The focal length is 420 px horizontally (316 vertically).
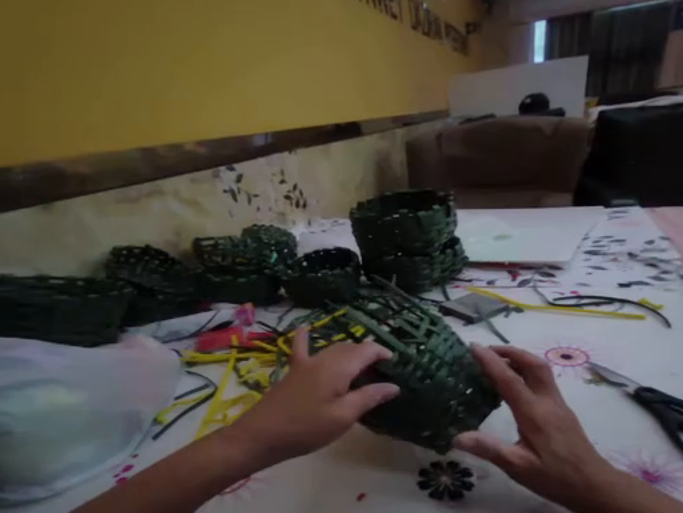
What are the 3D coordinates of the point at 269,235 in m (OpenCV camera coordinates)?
(-0.162, -0.058, 1.045)

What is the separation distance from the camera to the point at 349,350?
0.286 meters

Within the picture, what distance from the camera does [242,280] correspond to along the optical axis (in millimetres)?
776

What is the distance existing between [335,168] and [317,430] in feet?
4.804

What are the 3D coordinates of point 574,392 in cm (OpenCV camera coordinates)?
(25.8, 19.7, 41.3)

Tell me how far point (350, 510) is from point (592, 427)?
25.4 cm

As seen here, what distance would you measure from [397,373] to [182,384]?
388mm

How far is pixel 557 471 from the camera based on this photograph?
0.233 metres

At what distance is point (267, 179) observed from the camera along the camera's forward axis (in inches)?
48.82

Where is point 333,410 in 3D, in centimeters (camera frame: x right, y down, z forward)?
(-0.5, 13.0, 25.5)

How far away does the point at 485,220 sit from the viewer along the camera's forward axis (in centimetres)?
109.7

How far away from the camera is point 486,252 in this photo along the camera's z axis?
87.8 cm

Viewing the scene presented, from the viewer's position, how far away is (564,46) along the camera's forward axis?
15.118 feet

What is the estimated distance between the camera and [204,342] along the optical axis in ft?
2.267

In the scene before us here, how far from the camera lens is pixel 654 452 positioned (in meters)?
0.313
